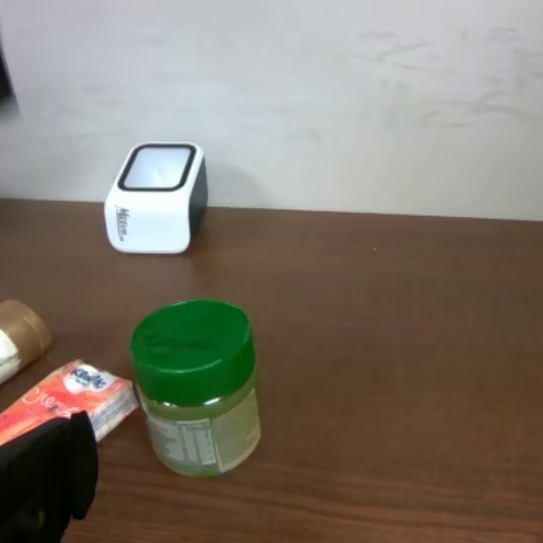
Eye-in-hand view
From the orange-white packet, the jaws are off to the right as seen in the photo.
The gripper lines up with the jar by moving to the left.
